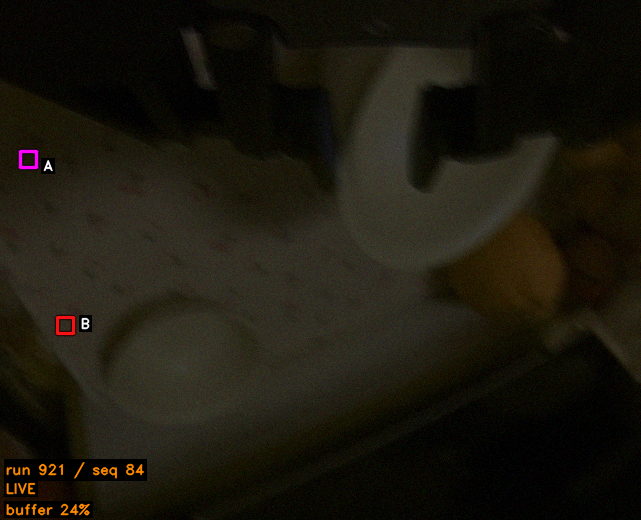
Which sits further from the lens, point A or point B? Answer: point B
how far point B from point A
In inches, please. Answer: around 4.8 inches
